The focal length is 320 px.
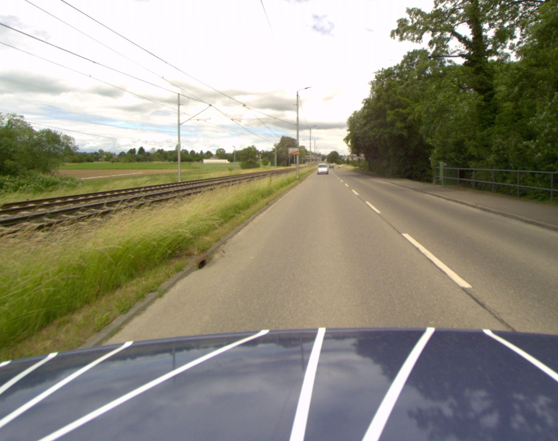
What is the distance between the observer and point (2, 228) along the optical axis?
9609 millimetres

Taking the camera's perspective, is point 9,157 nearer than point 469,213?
No

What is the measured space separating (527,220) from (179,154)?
29469 mm

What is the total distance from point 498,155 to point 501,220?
6537mm

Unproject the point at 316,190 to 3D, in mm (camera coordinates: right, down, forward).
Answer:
(2458, -1907, 20043)

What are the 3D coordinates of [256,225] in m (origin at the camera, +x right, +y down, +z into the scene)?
(-0.50, 0.09, 8.65)

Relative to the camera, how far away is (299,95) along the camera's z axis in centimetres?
2944

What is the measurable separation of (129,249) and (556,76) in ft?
58.3

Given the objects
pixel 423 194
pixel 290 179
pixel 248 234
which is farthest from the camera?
pixel 290 179

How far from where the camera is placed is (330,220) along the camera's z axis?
930 cm

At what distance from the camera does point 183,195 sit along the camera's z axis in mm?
19158

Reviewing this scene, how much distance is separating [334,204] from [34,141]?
3766 centimetres

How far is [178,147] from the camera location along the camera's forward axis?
31821 millimetres

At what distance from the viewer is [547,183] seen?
1120 centimetres

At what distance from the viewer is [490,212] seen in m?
9.97

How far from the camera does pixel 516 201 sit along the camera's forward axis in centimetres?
1190

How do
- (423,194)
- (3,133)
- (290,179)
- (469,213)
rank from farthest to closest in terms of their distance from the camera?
(3,133) > (290,179) > (423,194) > (469,213)

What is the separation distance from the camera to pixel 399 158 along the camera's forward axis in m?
32.7

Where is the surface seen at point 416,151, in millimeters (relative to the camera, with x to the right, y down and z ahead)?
(14987, -7292, 32291)

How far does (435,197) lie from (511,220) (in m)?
6.47

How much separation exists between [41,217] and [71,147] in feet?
121

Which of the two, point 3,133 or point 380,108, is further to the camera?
point 3,133

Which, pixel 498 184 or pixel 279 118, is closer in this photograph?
pixel 498 184
